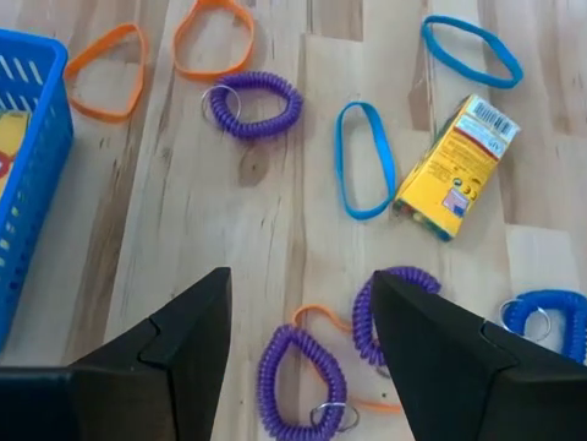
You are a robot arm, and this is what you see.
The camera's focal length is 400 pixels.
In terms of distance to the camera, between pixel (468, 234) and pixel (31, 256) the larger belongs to pixel (468, 234).
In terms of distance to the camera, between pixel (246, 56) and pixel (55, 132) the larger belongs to pixel (246, 56).
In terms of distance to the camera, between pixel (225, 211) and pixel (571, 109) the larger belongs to pixel (571, 109).
